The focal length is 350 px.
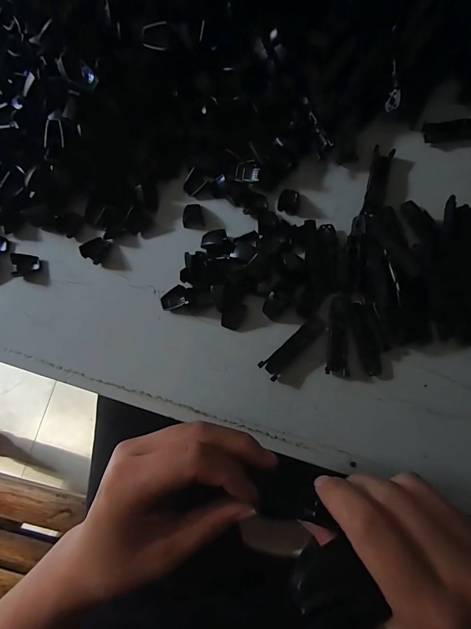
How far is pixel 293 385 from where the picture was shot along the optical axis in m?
0.282

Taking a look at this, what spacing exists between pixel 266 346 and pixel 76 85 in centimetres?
26.5

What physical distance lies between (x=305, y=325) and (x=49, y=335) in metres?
0.219

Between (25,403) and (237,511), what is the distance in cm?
84.8

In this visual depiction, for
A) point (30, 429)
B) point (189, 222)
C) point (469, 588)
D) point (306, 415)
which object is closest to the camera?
point (469, 588)

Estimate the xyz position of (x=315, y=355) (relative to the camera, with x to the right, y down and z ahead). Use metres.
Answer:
(0.067, 0.034, 0.287)

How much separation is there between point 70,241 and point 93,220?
0.028 m

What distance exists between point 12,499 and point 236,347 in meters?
0.461

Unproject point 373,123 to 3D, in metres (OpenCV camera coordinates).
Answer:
(0.131, -0.180, 0.328)

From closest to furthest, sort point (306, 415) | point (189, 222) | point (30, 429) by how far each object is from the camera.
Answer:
point (306, 415) < point (189, 222) < point (30, 429)

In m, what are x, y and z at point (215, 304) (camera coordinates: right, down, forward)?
(-0.017, -0.009, 0.289)

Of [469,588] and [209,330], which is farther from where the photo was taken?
[209,330]

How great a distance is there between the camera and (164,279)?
304 millimetres

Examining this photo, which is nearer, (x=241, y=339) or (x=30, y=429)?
(x=241, y=339)

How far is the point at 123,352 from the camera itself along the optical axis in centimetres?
29.3

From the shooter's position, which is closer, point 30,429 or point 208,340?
point 208,340

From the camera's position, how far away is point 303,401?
28.0cm

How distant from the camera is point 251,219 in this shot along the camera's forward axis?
1.031 feet

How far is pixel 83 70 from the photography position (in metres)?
0.280

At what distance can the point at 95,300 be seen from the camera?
30.3cm

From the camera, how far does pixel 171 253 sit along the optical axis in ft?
1.008

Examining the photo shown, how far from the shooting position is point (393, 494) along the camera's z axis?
0.544 feet

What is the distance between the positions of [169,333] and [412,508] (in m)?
0.206
